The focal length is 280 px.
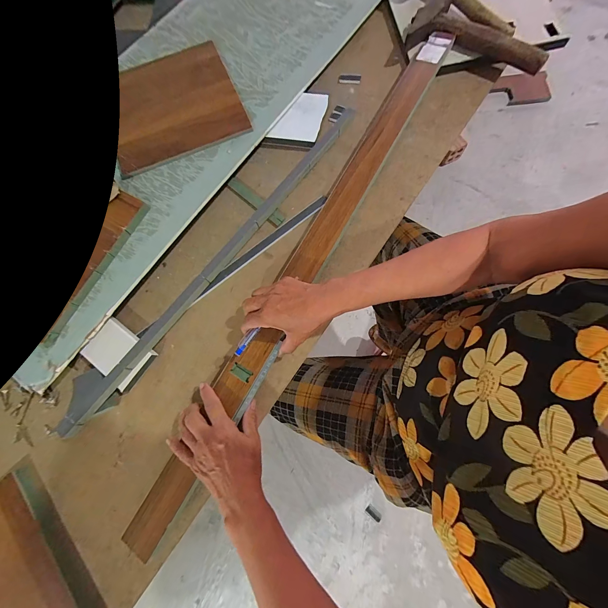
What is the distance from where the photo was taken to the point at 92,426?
16.79 inches

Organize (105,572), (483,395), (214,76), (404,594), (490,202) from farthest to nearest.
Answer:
(490,202)
(404,594)
(214,76)
(105,572)
(483,395)

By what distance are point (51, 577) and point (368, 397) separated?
492 mm

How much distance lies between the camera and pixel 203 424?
0.366 metres

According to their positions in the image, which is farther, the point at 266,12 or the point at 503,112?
the point at 503,112

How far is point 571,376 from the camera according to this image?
179mm

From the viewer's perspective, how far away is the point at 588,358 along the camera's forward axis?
0.176 metres

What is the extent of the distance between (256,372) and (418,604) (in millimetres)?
892

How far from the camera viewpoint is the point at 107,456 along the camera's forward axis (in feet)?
1.370

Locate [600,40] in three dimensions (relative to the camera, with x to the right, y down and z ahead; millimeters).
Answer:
(1171, -1041, 1096)

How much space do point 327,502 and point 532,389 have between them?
0.874 metres

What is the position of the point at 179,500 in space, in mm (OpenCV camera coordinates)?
(-163, 258, 364)

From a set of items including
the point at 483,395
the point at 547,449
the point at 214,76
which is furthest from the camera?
the point at 214,76

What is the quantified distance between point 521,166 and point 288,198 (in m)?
1.049

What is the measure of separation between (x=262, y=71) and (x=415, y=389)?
0.612 meters

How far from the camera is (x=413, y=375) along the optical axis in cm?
34.6

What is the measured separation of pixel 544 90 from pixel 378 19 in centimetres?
96.4

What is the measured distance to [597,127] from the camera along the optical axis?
103.4 cm

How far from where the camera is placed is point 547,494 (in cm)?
17.1

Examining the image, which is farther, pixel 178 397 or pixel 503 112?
pixel 503 112

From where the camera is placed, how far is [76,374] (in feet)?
1.474

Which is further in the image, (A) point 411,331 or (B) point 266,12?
(B) point 266,12

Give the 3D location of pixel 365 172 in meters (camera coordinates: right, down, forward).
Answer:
(0.102, -0.218, 0.461)
